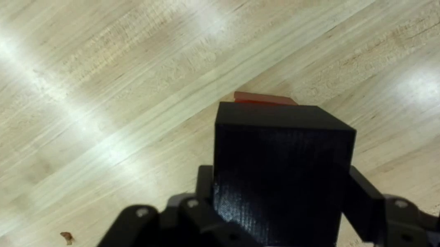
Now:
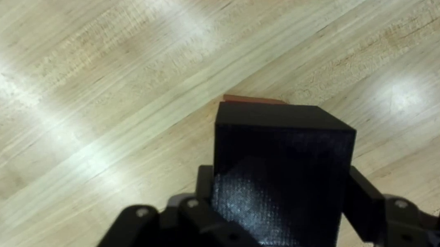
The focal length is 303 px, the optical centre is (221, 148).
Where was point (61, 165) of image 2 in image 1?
[86, 154]
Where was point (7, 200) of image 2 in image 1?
[38, 184]
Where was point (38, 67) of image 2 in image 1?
[65, 64]
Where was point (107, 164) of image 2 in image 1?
[127, 154]
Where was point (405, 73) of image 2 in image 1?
[411, 72]
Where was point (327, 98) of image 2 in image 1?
[333, 96]
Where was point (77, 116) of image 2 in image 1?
[100, 110]
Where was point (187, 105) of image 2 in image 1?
[200, 100]
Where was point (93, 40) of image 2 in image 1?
[115, 40]
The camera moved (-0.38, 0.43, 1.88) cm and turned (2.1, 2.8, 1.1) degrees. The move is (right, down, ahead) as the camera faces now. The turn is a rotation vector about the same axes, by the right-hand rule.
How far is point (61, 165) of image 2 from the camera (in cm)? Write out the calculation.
Match in image 1: (86, 154)
Lens distortion: small
With the camera's turn undone = (86, 154) rotated by (-2.1, -2.8, -1.1) degrees = (68, 168)
Parallax in x = 68 - 61 = 7 px, too small to triangulate
Depth ~ 27.9 cm
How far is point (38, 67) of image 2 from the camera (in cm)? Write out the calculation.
Match in image 1: (65, 64)
Lens distortion: small
With the camera's turn undone = (65, 64) rotated by (-2.1, -2.8, -1.1) degrees = (46, 77)
Parallax in y = 77 - 67 = 10 px
Pixels from centre = 77 - 148 = -71 px
Depth = (focal length * move down - pixels from centre * move ahead) / parallax = (303 * 0.43 - (-71) * 1.88) / 10 = (130.29 - (-133.48)) / 10 = 263.77 / 10 = 26.4 cm
